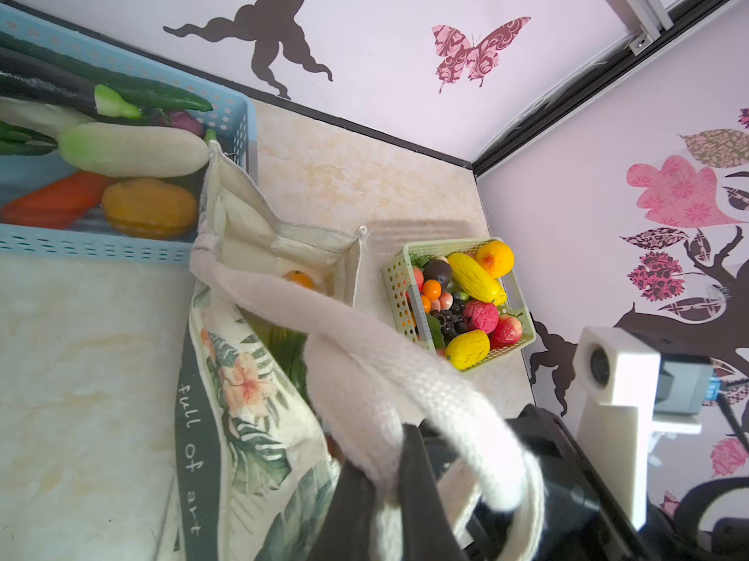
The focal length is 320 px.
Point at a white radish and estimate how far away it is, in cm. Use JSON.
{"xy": [110, 149], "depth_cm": 31.6}
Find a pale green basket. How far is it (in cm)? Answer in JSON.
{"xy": [399, 271], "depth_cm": 51.3}
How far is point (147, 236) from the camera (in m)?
0.342
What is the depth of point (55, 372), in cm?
29.8
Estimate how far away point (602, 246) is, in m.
0.663
